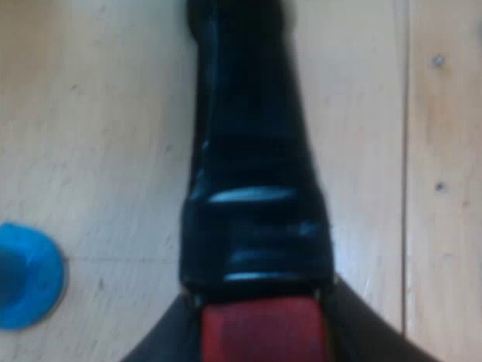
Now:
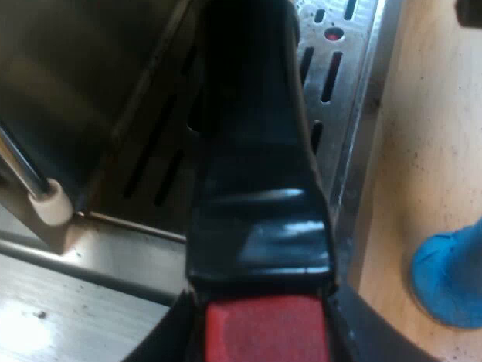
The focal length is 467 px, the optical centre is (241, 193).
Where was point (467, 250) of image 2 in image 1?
out of view
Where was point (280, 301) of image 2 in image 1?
moved
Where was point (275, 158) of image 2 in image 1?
moved
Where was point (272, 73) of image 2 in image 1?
moved
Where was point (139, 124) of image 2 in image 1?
out of view
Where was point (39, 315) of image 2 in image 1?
out of view
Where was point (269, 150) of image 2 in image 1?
moved
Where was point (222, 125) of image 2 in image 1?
moved
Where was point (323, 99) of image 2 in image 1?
out of view
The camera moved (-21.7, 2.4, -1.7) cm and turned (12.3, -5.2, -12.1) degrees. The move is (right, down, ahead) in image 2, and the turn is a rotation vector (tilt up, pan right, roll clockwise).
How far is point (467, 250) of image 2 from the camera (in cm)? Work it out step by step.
Same point in image 1: out of view, so can't triangulate
Depth by eye ≈ 21.1 cm
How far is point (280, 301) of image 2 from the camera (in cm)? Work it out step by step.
Same point in image 1: it moved, so can't triangulate
Depth by eye ≈ 8.3 cm
